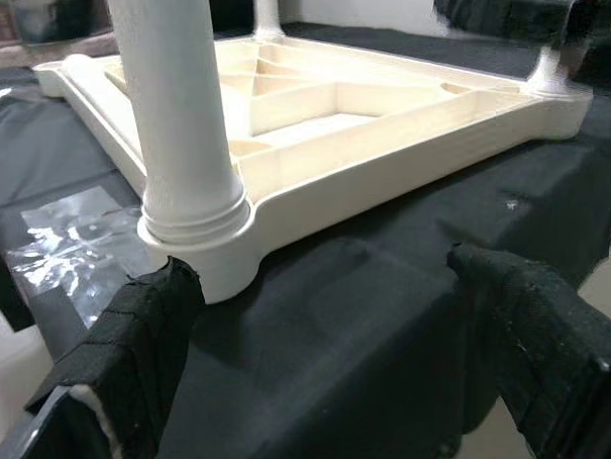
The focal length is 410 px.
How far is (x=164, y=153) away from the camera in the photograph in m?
0.169

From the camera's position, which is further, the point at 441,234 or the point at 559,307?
the point at 441,234

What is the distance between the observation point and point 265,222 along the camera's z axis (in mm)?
217

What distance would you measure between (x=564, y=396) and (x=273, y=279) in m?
0.170

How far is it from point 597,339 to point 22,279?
273mm

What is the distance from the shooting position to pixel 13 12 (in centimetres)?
94.7

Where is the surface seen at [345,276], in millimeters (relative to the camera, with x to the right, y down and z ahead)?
(22, 26, 225)

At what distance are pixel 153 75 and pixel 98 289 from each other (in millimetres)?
129

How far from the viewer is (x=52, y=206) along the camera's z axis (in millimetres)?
308

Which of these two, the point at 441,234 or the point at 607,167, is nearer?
the point at 441,234

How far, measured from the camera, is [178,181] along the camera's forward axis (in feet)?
0.574

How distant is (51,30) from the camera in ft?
3.287

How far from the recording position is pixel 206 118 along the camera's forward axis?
0.555 ft

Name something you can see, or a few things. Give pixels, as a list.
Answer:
- crumpled clear plastic bag (65, 240)

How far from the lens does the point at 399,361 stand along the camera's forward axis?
19.1 centimetres

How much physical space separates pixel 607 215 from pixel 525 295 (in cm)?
36.9

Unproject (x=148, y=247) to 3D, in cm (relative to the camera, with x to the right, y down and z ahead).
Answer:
(-7.3, 0.8, 19.0)
